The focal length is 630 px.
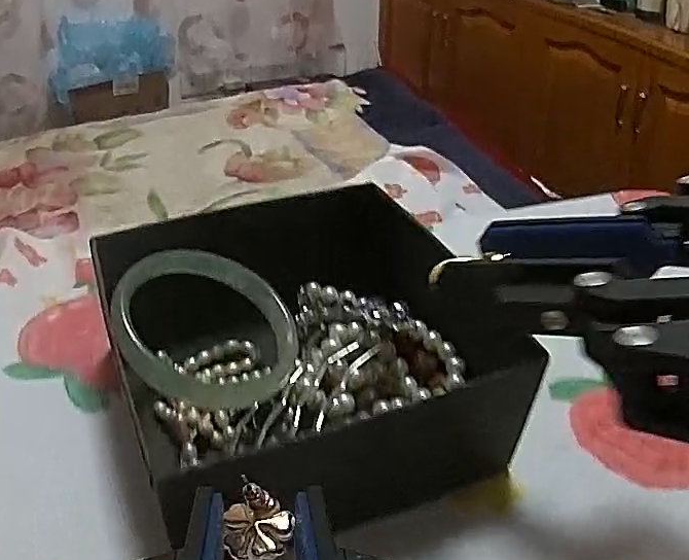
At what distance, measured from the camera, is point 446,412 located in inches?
7.31

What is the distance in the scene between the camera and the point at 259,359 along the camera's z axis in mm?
266

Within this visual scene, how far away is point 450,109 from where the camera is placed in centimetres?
203.1

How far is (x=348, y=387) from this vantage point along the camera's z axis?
9.14 inches

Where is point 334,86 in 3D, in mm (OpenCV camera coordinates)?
(-15, -454, 1446)

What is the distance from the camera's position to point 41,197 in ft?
3.280

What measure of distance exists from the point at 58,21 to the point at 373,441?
198.2 cm

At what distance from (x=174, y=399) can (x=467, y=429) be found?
10.3 cm

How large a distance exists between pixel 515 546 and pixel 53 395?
194 millimetres

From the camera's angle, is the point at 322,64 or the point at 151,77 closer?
the point at 151,77

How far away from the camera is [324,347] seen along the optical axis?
235mm

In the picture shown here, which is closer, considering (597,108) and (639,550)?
(639,550)

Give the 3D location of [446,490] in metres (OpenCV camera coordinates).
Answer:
(0.038, 0.074, 0.216)

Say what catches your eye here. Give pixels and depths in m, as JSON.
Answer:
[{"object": "clover earring", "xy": [257, 532], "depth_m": 0.119}]

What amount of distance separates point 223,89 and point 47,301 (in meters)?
1.520

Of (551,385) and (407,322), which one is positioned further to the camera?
(551,385)

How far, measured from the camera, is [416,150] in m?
1.043

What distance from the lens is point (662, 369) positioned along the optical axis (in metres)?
0.102
